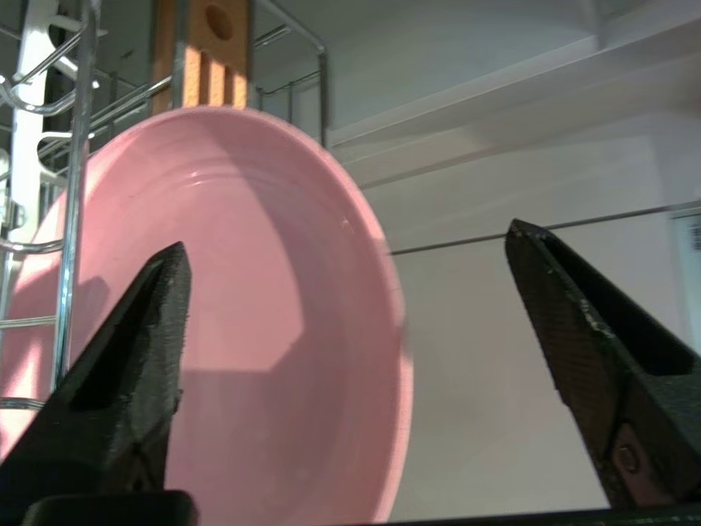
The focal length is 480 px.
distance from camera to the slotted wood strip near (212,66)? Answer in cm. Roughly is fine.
Approx. 27 centimeters

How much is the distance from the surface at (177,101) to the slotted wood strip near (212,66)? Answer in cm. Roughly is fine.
Approx. 4 centimeters

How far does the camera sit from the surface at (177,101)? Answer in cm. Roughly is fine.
Approx. 25 centimeters

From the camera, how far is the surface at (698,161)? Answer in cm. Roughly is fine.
Approx. 31 centimeters

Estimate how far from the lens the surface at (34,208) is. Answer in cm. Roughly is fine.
Approx. 25 centimeters

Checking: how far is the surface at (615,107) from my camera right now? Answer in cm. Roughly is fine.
Approx. 33 centimeters

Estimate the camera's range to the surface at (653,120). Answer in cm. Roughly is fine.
Approx. 33 centimeters

